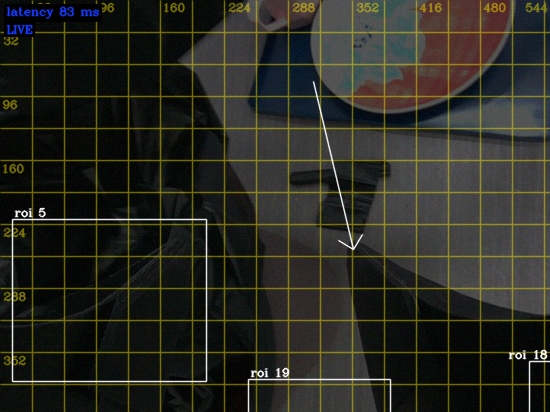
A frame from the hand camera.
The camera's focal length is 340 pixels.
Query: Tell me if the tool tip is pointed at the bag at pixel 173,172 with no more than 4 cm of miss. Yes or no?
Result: No
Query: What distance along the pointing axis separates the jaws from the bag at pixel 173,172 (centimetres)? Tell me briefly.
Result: The gripper's remaining advance to be level with the bag at pixel 173,172 is 5.1 cm.
